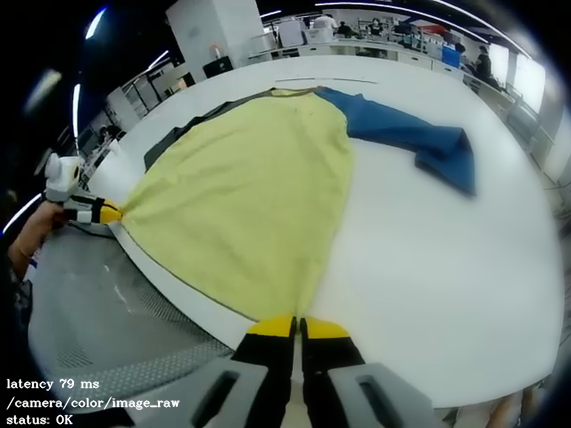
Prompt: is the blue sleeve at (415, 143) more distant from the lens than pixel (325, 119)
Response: no

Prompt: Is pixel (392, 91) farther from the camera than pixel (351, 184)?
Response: yes

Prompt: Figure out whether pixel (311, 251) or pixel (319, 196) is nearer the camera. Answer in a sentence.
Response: Between pixel (319, 196) and pixel (311, 251), the one more in the foreground is pixel (311, 251).

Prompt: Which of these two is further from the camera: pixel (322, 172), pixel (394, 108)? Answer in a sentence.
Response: For pixel (322, 172) versus pixel (394, 108), the deeper object is pixel (394, 108).

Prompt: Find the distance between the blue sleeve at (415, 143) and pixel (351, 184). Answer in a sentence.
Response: The vector from the blue sleeve at (415, 143) to pixel (351, 184) has a length of 11.9 cm.

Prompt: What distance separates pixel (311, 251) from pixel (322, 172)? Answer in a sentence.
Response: Pixel (322, 172) lies at a distance from pixel (311, 251) of about 9.0 cm.

